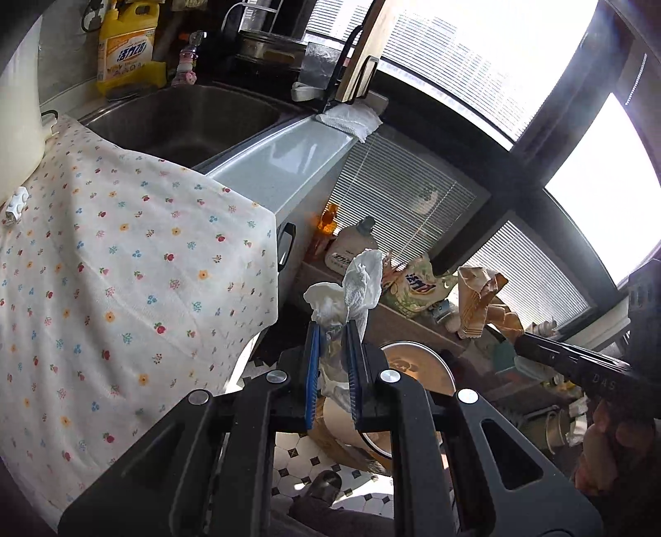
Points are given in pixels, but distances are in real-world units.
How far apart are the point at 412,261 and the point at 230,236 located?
0.73 m

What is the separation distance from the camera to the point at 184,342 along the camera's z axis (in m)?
0.14

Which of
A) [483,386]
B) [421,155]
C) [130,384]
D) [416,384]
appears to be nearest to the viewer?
[416,384]

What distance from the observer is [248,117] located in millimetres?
428

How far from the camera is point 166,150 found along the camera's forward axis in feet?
1.44

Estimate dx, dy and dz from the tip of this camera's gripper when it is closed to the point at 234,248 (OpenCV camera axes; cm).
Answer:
(-7.7, -4.7, 6.4)

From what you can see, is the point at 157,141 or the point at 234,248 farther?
the point at 157,141

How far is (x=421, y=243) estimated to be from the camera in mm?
837

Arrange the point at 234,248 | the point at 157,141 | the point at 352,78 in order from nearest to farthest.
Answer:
the point at 234,248 → the point at 352,78 → the point at 157,141

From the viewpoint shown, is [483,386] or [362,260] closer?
[362,260]

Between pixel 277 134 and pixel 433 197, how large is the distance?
0.55 metres

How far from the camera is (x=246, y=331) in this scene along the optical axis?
11.10 inches

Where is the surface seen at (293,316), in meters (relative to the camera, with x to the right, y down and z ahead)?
(-0.167, 0.237, 1.129)

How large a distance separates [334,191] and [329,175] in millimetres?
355

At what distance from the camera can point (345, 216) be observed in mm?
868

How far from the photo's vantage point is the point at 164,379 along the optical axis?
0.418 ft

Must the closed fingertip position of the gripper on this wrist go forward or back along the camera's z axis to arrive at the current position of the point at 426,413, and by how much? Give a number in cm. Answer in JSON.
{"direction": "back", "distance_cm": 7.2}

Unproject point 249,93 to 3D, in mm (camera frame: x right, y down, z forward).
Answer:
(-163, -345, 413)

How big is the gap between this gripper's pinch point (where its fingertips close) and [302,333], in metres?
1.03

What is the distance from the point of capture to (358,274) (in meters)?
0.14

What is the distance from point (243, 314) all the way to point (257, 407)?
0.20 m

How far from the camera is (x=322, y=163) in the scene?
0.32 m

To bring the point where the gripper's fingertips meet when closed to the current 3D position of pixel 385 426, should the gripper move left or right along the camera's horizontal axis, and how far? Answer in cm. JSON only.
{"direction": "right", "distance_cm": 1.7}

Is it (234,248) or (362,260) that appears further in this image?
(234,248)

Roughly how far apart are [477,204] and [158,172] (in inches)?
30.51

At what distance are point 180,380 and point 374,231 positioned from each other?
79.9 centimetres

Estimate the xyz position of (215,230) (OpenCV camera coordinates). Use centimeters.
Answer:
(-9.5, -2.8, 19.4)
